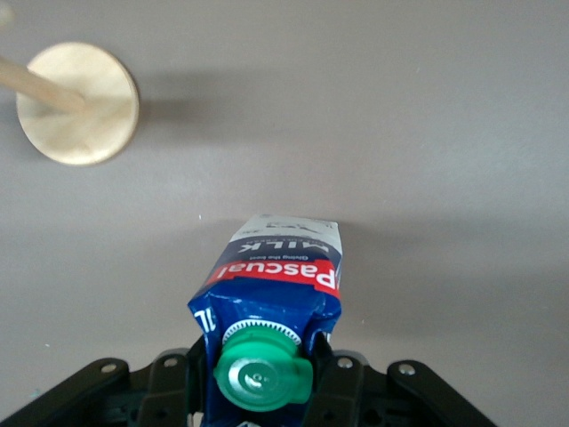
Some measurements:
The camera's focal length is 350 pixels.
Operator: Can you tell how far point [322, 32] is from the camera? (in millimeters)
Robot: It's 356 mm away.
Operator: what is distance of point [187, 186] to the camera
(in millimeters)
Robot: Somewhere near 369 mm.
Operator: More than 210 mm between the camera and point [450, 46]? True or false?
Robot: True
